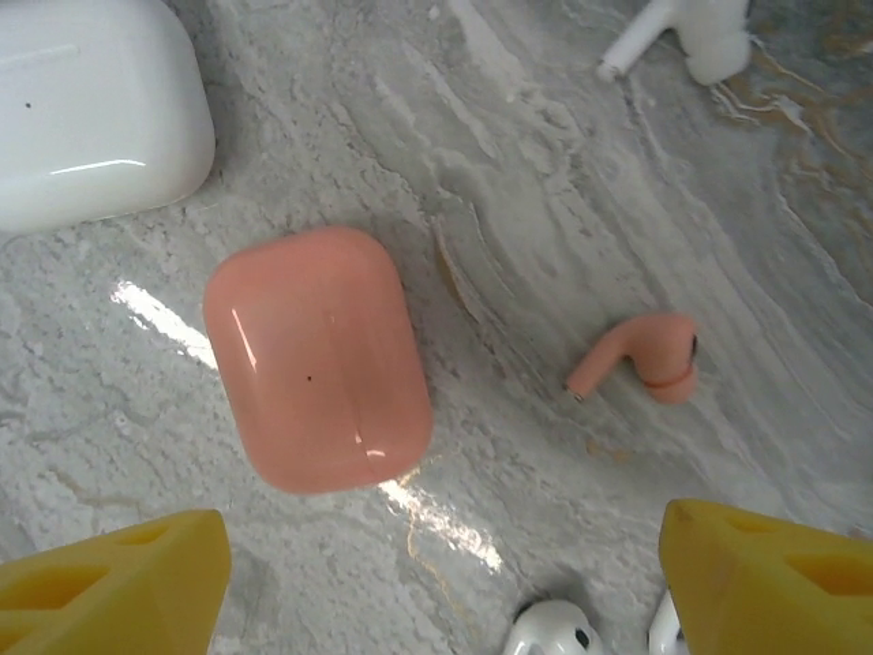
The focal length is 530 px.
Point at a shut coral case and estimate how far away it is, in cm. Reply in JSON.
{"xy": [317, 358], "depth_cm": 11.6}
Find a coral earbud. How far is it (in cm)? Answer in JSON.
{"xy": [641, 360], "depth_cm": 12.5}
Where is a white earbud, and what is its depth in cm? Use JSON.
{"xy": [689, 27], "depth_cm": 11.1}
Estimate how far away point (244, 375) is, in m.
0.116
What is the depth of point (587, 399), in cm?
13.5
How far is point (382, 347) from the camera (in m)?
0.116
